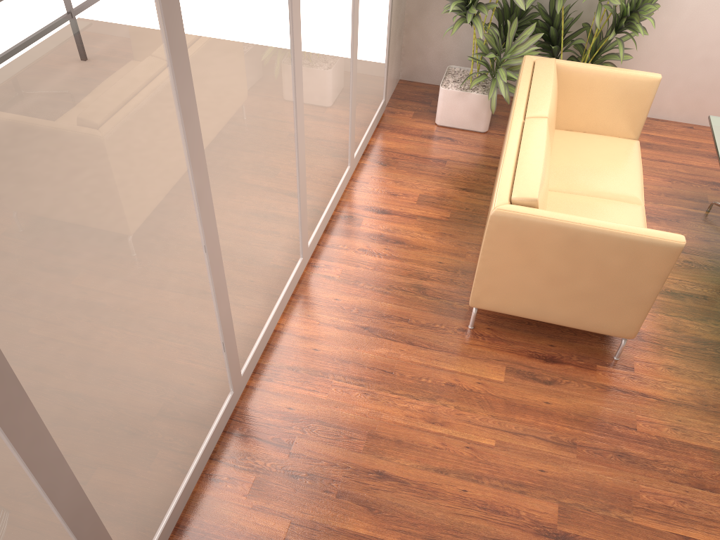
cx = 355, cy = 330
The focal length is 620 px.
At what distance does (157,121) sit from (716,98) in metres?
4.80

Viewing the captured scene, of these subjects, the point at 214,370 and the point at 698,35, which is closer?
the point at 214,370

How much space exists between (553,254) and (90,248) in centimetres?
210

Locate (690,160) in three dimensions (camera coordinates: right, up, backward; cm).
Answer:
(254, 129, -471)

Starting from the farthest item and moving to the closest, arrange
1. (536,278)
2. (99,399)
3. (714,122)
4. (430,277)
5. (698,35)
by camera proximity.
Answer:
(698,35)
(714,122)
(430,277)
(536,278)
(99,399)

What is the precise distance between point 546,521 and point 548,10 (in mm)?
3973

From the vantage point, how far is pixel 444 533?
262 cm

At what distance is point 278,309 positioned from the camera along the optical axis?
3.36m

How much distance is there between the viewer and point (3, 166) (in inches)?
50.1

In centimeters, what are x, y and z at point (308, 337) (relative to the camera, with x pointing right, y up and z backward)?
(-26, -4, -336)

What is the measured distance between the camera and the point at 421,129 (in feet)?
16.1

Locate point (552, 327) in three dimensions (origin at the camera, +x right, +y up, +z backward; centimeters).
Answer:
(110, 2, -346)

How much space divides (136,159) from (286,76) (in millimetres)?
1231

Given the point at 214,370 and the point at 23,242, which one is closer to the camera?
the point at 23,242

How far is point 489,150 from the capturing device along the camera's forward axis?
4718 mm

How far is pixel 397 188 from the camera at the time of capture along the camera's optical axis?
4343 millimetres

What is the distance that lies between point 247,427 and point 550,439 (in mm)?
1445

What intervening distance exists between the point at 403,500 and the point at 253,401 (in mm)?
883

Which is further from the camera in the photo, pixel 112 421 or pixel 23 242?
pixel 112 421

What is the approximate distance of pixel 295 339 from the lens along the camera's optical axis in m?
3.34

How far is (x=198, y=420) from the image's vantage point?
2.60m

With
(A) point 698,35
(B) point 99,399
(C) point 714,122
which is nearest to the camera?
(B) point 99,399

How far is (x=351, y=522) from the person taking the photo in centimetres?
264
